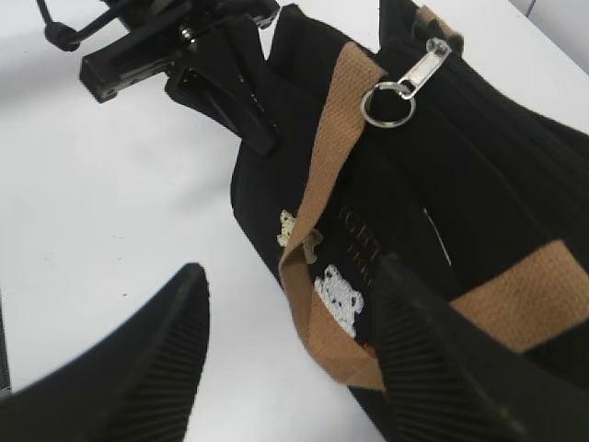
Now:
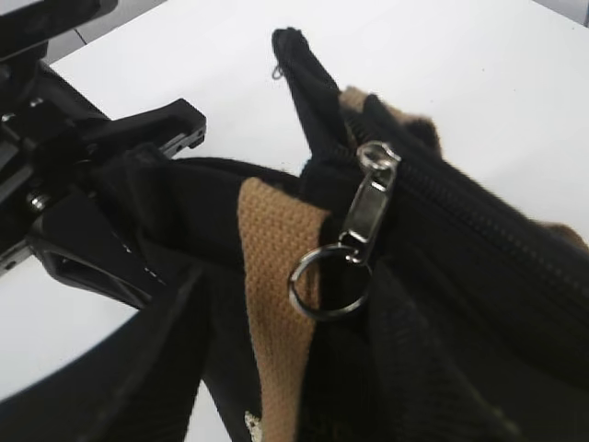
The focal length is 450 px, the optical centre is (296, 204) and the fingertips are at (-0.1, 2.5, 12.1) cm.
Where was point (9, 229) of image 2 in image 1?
[162, 47]
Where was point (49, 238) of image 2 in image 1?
[197, 56]
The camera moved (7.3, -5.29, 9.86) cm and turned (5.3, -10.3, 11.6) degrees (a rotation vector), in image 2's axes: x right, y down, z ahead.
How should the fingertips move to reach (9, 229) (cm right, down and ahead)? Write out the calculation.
Match in image 1: (162, 47)
Lens distortion: small
Corrected for the turn = (162, 47) rotated by (-5.3, 10.3, -11.6) degrees = (226, 118)
Shift in x = 226 - 9 = 217 px
Pixels from centre = 226 - 296 = -70 px
Depth = (focal length · move right - pixels from centre · move ahead) / shift = (450 · 7.3 - (-70) · 9.86) / 217 = (3285 - (-690.2)) / 217 = 3975.2 / 217 = 18.3 cm
Right of the camera ≈ -11.5 cm
Down from the camera ≈ 1.0 cm
From the fingertips = (right, down, depth) - fingertips = (-11.5, 1.0, 18.3) - (-0.1, 2.5, 12.1) = (-11.4, -1.5, 6.2) cm
Between the fingers? no
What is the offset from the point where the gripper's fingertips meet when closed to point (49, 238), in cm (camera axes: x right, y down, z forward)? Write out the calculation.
Match in image 1: (197, 56)
Lens distortion: small
Corrected for the turn = (197, 56) rotated by (-5.3, 10.3, -11.6) degrees = (258, 118)
Shift in x = 258 - 49 = 209 px
Pixels from centre = 258 - 296 = -38 px
Depth = (focal length · move right - pixels from centre · move ahead) / shift = (450 · 7.3 - (-38) · 9.86) / 209 = (3285 - (-374.68)) / 209 = 3659.68 / 209 = 17.5 cm
Right of the camera = (x - centre x) · depth / focal length = (49 - 296) · 17.5 / 450 = -9.6 cm
Down from the camera = (y - centre y) · depth / focal length = (238 - 204) · 17.5 / 450 = 1.3 cm
From the fingertips = (right, down, depth) - fingertips = (-9.6, 1.3, 17.5) - (-0.1, 2.5, 12.1) = (-9.5, -1.2, 5.4) cm
Between the fingers? no
